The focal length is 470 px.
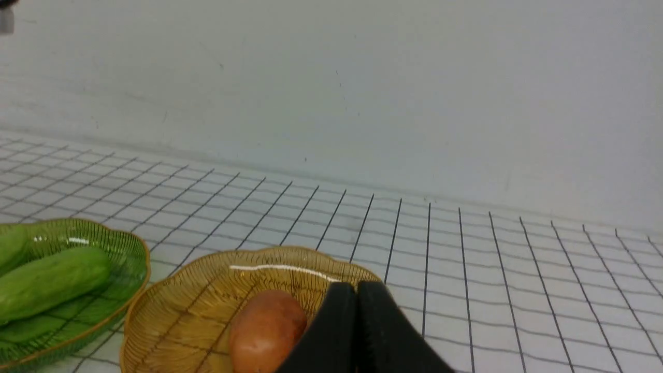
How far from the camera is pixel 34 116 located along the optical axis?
3.036ft

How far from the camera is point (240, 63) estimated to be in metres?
0.788

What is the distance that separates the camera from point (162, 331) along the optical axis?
0.445 m

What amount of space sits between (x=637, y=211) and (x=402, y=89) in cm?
42.7

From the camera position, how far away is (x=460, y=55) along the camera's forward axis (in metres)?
0.709

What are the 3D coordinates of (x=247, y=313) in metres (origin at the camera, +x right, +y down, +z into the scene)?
(-0.081, 0.102, 0.405)

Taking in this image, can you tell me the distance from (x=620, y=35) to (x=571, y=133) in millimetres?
151

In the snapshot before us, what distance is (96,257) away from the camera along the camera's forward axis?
49.3 cm

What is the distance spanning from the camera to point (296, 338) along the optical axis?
40.2 cm

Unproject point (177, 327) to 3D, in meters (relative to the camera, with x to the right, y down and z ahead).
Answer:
(-0.159, 0.128, 0.456)

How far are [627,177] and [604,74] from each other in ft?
0.569

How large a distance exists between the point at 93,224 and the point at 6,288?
14.7 centimetres

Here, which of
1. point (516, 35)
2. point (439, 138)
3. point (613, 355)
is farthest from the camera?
point (439, 138)

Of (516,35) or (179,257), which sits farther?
(516,35)

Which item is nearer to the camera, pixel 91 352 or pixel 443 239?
pixel 91 352

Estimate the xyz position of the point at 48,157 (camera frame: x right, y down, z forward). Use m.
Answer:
(-0.535, -0.069, 0.862)

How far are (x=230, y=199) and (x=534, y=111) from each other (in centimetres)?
49.6

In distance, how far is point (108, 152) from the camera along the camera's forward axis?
906 millimetres

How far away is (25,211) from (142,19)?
1.167ft

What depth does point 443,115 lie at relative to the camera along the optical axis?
0.757 m

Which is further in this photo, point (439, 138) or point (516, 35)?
point (439, 138)

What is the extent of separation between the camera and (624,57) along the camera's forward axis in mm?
662

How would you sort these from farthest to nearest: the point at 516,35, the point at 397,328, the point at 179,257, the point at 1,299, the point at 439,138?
the point at 439,138
the point at 516,35
the point at 179,257
the point at 1,299
the point at 397,328
